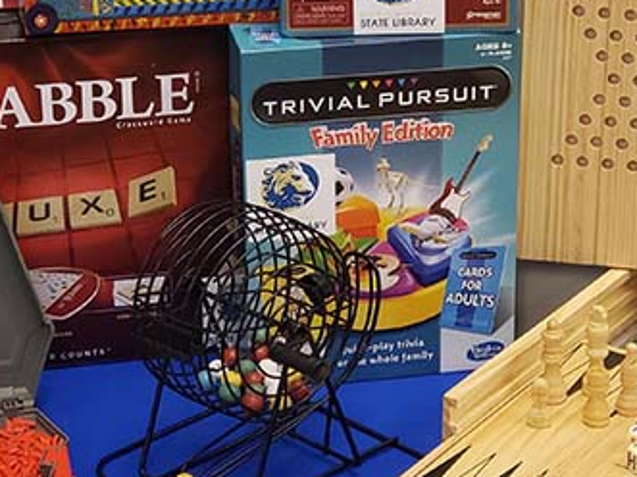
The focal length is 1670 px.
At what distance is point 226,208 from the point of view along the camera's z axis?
5.30 feet

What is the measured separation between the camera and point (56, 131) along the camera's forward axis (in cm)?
170

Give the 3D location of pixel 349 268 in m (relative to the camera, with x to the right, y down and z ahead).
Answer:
(0.03, 0.03, 1.69)

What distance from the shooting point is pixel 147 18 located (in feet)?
5.51

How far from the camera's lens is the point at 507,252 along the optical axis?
176cm

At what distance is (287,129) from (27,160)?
0.27m

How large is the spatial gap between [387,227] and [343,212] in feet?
0.16

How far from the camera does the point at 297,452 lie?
1.61m

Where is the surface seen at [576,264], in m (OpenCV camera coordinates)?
(0.28, 0.03, 1.82)

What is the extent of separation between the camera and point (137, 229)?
175cm

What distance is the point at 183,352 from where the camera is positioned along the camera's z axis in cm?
158

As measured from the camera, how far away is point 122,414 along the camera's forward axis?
1.69 meters

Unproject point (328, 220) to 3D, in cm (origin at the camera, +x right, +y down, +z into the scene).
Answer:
(1, -2, 170)

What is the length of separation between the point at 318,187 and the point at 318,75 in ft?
0.38

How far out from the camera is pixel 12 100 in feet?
5.52

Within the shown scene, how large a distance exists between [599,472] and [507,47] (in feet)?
1.48

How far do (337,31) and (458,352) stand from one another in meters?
0.37

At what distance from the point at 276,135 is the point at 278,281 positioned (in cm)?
15
